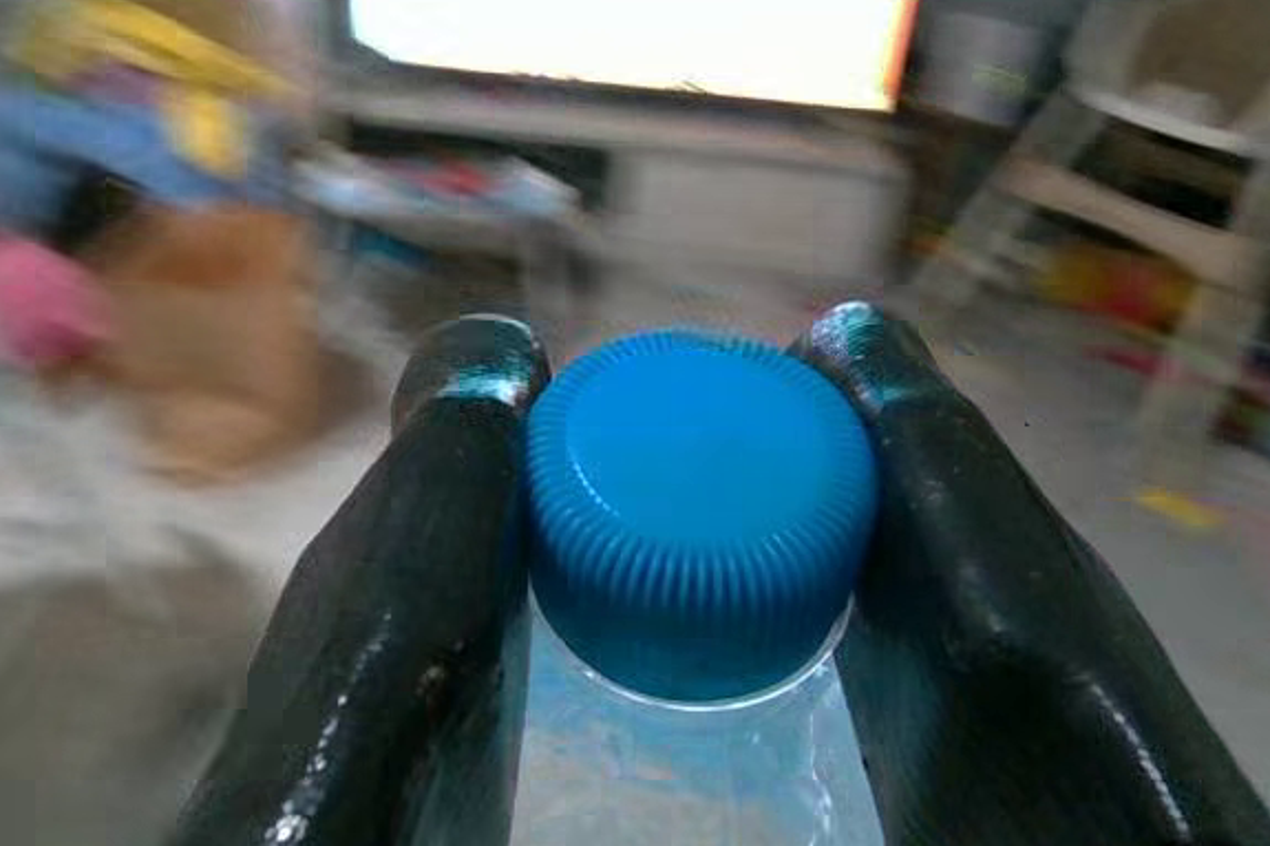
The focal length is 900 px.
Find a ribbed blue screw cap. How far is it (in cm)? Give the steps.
Location: (699, 515)
Opposite edges: (531, 517), (873, 517)
Span in the image = 873 − 531 = 342 px
Real span ≈ 2.7 cm
Distance from the camera = focal length × real span ÷ span in the image = 900 × 2.7 ÷ 342 = 7.1 cm
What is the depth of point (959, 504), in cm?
6.7
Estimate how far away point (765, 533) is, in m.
0.067
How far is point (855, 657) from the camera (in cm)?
7.7
